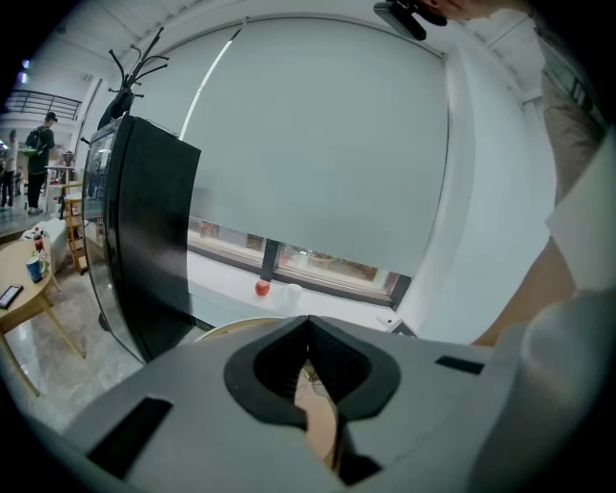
| camera-to-point (421, 136) distance | 60 centimetres. |
| viewer distance to point (249, 140) | 67 centimetres. |
| depth reading for point (307, 254) | 105 centimetres. |
| point (350, 276) camera range | 107 centimetres. |
| point (306, 226) camera depth | 76 centimetres. |
| camera-to-point (212, 133) distance | 66 centimetres. |
| distance from camera to point (256, 210) | 75 centimetres. |
| point (350, 276) ↔ point (256, 210) distance | 81 centimetres. |
